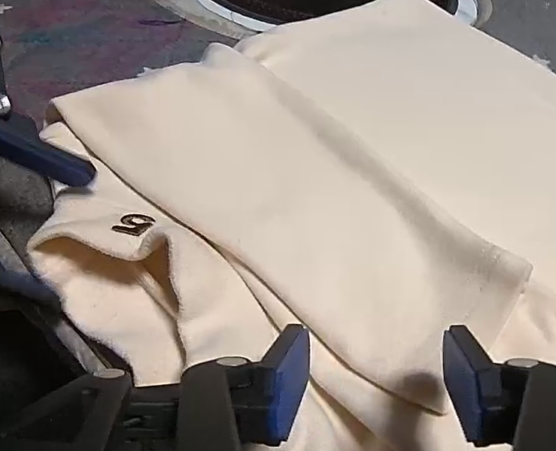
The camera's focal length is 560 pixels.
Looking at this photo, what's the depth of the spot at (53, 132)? Close to 24.7 centimeters.
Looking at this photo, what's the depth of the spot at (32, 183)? Close to 26.0 centimeters.
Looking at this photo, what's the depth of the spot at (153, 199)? Close to 23.3 centimeters.
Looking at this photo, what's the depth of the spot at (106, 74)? Close to 32.2 centimeters.
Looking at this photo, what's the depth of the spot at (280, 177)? Close to 24.8 centimeters.
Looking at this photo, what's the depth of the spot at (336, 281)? Close to 21.2 centimeters.
